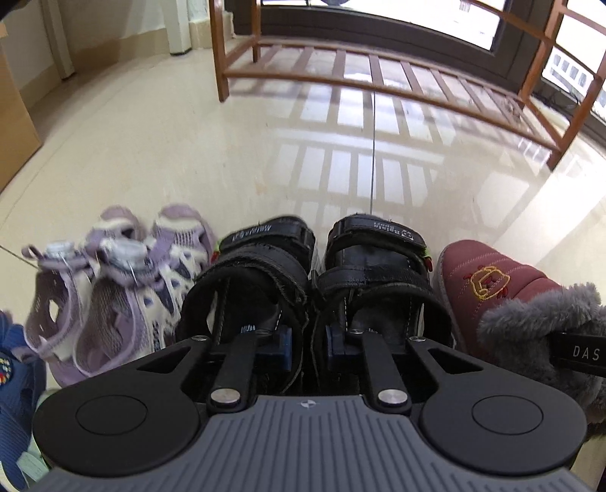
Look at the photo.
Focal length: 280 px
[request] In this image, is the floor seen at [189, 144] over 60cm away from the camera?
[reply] No
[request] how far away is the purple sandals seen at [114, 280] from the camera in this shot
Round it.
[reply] 18cm
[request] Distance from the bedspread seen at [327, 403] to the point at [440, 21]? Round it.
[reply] Not in view
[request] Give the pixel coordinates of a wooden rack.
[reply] [379, 72]
